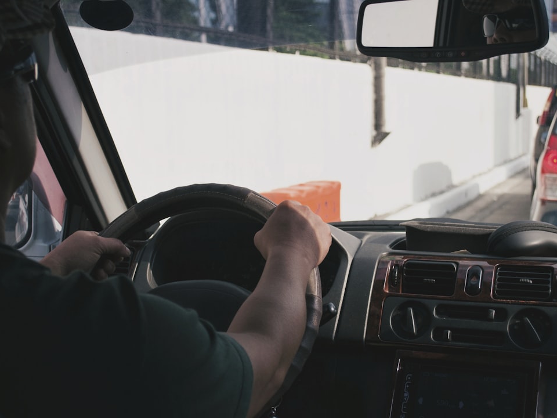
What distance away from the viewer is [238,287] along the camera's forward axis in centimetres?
202

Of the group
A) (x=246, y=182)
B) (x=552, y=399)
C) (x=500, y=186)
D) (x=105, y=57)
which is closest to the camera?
(x=552, y=399)

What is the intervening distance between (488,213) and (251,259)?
29.7 feet

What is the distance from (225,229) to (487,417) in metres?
1.03

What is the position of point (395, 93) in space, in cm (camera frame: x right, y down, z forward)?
(201, -199, 1251)

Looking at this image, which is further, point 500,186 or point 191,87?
point 500,186

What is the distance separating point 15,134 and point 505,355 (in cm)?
161

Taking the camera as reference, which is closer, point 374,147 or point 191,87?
point 191,87

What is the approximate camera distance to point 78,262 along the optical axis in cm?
196

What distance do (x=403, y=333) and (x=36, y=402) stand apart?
151cm

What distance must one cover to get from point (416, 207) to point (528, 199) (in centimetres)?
265

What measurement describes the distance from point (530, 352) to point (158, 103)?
5.75m

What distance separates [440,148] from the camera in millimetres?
14729

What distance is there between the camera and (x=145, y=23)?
3399 mm

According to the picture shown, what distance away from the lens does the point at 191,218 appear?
2.52 meters

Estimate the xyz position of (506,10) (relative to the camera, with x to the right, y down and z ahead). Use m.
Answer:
(0.74, -0.64, 2.34)

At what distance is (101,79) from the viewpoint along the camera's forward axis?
19.3 ft

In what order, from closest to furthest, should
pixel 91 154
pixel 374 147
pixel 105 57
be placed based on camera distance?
pixel 91 154
pixel 105 57
pixel 374 147

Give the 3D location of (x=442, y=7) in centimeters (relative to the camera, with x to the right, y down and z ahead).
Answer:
(55, -67, 242)

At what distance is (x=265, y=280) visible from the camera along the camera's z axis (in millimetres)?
1389

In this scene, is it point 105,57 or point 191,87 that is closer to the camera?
point 105,57

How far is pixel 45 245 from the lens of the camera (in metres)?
3.64

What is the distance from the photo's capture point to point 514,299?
2253mm
